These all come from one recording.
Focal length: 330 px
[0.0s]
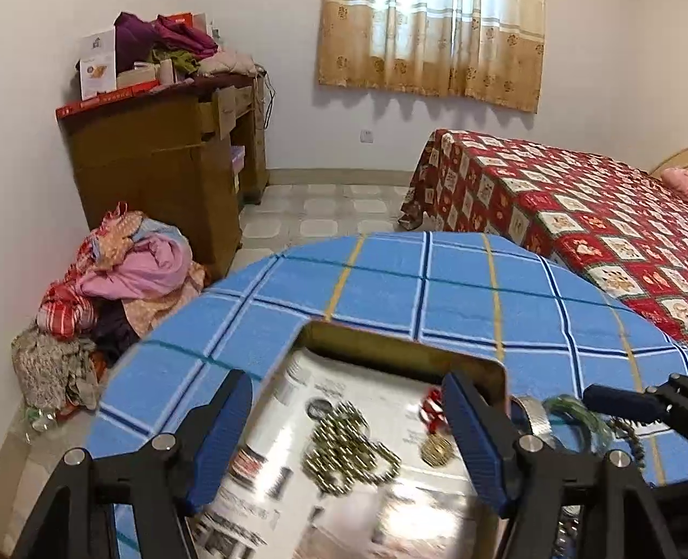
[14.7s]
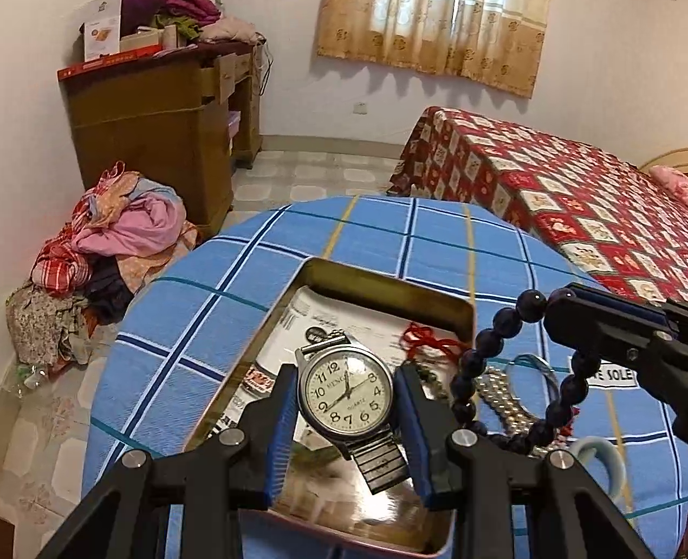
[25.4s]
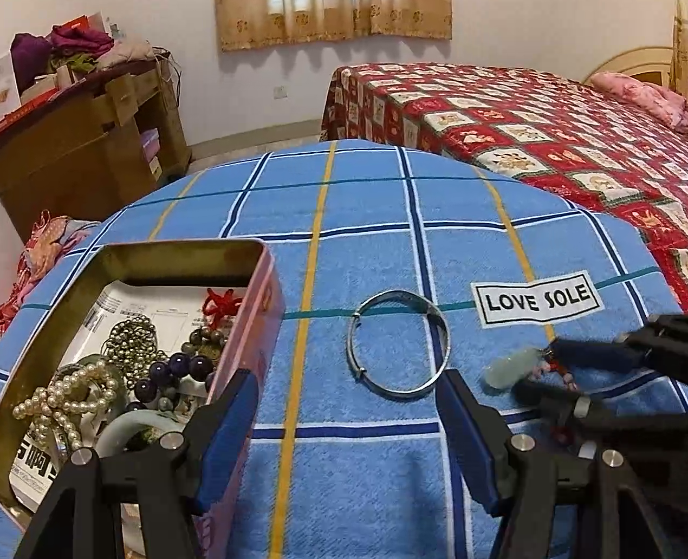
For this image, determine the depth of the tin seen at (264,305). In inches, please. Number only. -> 6.8
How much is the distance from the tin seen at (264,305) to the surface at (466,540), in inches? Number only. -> 6.0
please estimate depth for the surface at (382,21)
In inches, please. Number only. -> 61.2
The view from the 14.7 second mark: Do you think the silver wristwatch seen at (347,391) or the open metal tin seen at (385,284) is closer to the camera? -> silver wristwatch
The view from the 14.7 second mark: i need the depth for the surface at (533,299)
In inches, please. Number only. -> 4.7
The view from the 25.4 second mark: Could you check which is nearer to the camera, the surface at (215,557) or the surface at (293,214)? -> surface at (215,557)
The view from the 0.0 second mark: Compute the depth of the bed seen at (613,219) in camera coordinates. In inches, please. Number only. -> 21.9
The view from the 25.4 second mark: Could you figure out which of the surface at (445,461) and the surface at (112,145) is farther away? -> surface at (112,145)
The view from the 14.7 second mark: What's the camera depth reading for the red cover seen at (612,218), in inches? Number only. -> 22.9
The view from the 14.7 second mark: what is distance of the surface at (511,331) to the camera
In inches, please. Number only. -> 5.1
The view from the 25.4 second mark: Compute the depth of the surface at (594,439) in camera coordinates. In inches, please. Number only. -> 3.7
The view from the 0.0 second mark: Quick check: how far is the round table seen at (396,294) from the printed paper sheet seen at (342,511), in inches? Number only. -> 8.0
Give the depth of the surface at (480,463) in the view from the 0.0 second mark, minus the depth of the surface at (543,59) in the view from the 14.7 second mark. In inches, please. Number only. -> -60.8
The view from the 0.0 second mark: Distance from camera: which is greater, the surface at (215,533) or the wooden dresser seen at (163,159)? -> wooden dresser seen at (163,159)
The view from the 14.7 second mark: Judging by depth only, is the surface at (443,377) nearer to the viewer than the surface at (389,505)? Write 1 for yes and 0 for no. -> 0
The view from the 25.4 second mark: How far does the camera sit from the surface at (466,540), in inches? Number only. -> 4.0
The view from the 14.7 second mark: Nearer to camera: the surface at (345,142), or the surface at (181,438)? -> surface at (181,438)
